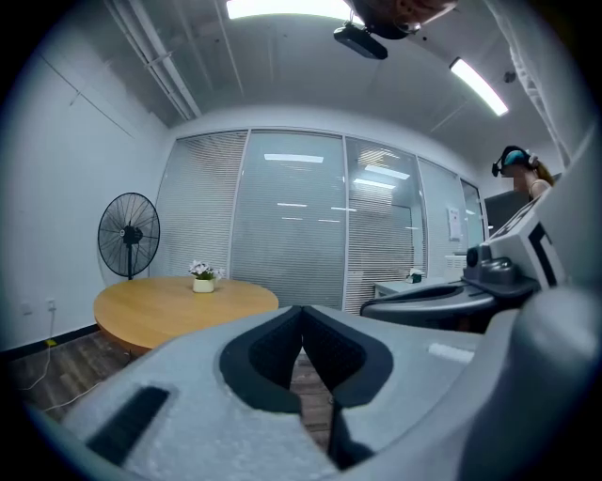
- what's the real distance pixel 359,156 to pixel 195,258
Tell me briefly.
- In the real scene, pixel 359,156 and pixel 195,258 are separated by 2.1 metres, point to point.
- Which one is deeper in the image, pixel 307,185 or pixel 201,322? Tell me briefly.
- Between pixel 201,322 and pixel 307,185, the greater distance from the camera belongs to pixel 307,185.
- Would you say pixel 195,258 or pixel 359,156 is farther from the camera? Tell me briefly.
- Seen from the camera, of pixel 195,258 and pixel 359,156 the further one is pixel 359,156.
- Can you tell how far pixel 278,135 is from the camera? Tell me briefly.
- Pixel 278,135 lies at roughly 1.4 metres from the camera.
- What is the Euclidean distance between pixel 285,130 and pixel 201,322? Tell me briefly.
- The estimated distance from pixel 201,322 to pixel 285,130 is 1.9 metres.
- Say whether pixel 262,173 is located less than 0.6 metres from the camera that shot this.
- No.
